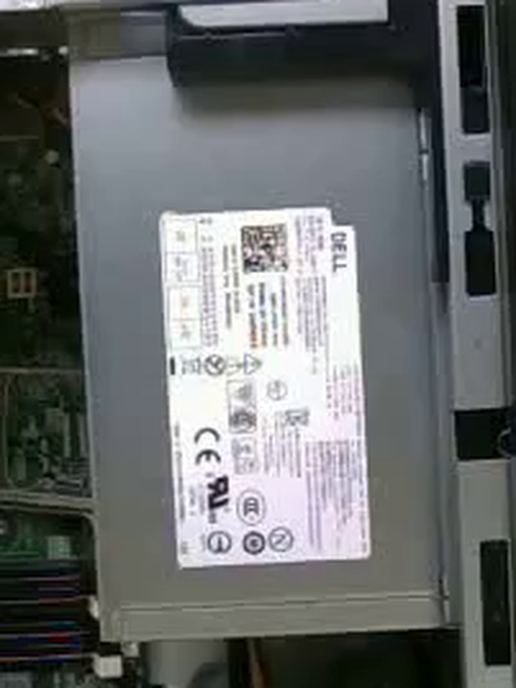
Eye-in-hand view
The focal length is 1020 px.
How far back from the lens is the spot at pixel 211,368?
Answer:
22.4 cm
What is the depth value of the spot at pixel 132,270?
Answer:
22.2 cm
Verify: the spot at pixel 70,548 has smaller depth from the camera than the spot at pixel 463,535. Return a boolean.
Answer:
False
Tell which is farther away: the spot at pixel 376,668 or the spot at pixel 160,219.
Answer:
The spot at pixel 376,668
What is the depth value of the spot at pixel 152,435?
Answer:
22.6 cm
